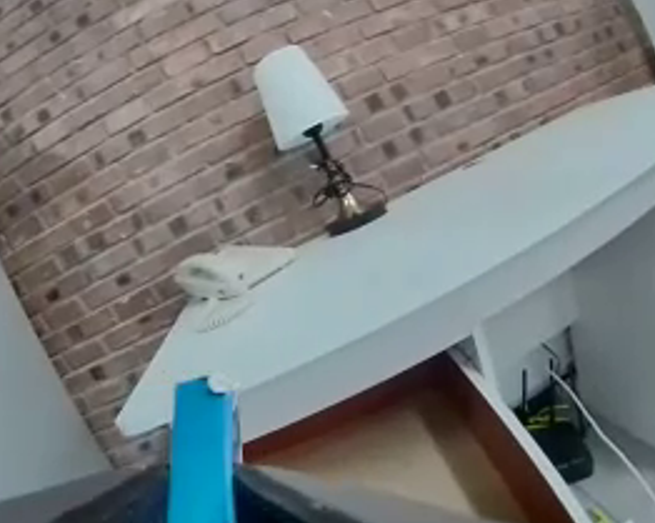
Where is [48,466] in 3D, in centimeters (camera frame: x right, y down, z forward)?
(-50.6, 40.1, 52.5)

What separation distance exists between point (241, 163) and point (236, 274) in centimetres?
34.6

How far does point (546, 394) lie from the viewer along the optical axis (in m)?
1.024

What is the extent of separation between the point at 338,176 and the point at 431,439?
51.7 centimetres

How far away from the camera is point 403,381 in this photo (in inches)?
19.67

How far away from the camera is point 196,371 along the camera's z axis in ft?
1.132

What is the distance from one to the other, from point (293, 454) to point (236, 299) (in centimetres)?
24.8

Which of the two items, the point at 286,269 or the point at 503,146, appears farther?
the point at 503,146

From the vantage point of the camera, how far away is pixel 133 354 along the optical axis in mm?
809

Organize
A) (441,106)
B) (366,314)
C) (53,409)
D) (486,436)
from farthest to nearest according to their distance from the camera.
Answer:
1. (441,106)
2. (53,409)
3. (486,436)
4. (366,314)

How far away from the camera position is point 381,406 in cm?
50.7

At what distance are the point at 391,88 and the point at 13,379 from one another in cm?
107.0

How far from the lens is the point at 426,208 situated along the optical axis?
66.4 centimetres

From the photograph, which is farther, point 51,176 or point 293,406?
point 51,176

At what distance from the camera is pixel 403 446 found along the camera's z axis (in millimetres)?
464

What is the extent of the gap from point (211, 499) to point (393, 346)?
289 mm

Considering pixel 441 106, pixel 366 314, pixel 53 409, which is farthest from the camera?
pixel 441 106

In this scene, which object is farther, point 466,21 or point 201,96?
point 466,21

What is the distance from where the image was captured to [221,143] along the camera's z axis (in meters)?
0.827

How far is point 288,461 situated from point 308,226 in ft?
1.801

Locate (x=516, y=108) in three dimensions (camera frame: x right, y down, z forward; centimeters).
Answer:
(52.5, -40.5, 101.7)

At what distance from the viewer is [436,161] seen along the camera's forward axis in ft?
3.161

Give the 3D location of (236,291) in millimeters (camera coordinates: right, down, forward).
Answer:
(-143, 48, 589)
